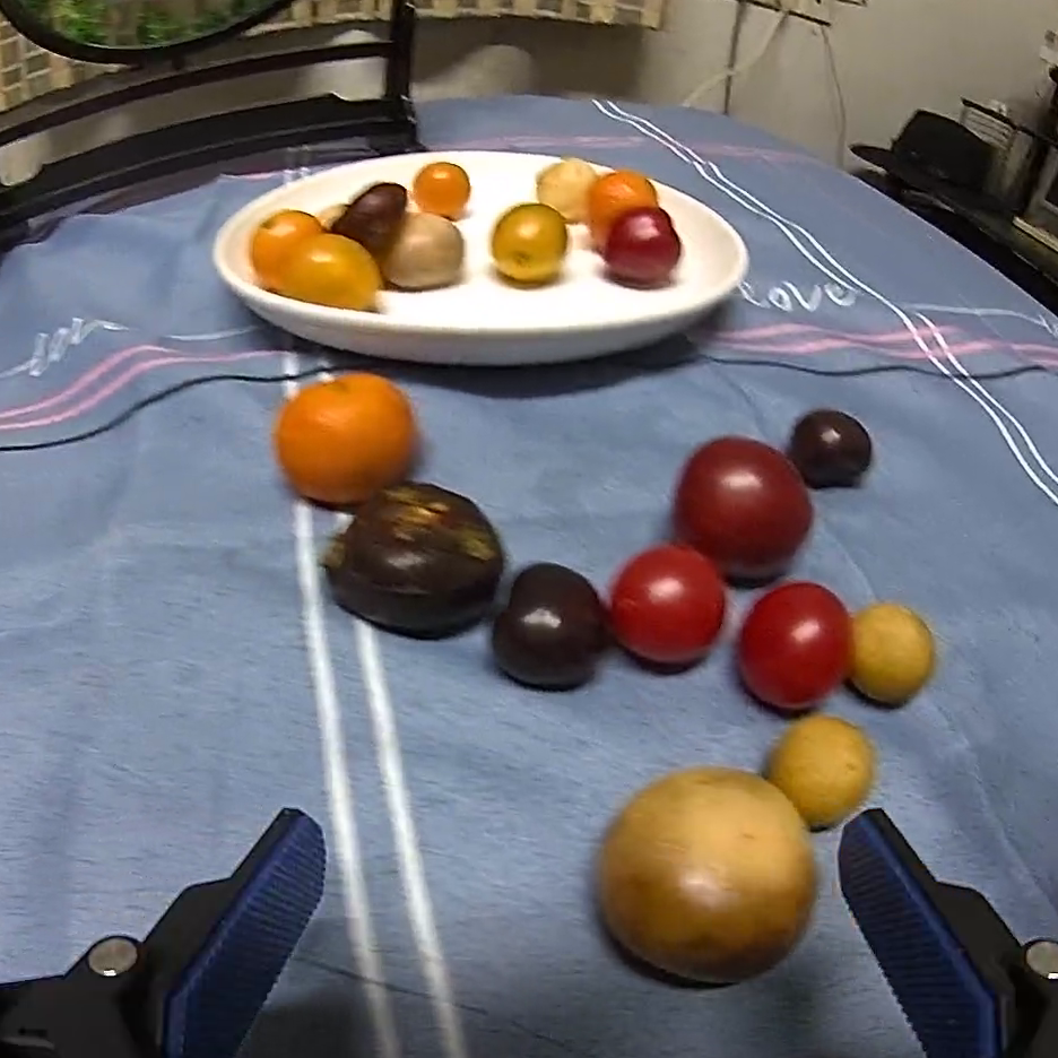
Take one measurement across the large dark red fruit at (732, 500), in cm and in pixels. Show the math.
Actual span ≈ 4.1 cm
Edge pixels: (683, 467), (802, 548)
Apparent span = sqrt((802 - 683)^2 + (548 - 467)^2) = 144 px
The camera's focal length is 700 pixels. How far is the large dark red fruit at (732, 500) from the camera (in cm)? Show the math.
Depth = focal length * actual span / apparent span = 700 * 4.1 / 144 = 19.9 cm
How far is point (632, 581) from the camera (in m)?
0.17
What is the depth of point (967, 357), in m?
0.31
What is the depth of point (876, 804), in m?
0.16
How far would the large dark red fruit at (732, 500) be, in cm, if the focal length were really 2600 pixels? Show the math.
Depth = focal length * actual span / apparent span = 2600 * 4.1 / 144 = 74.0 cm
